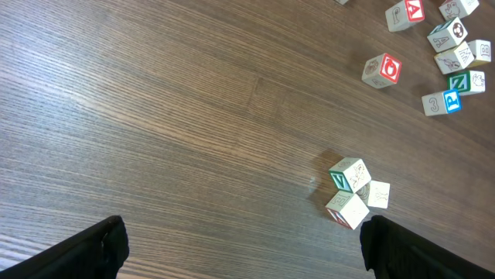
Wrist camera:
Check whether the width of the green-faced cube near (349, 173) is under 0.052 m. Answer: yes
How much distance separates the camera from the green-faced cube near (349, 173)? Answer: 0.283 m
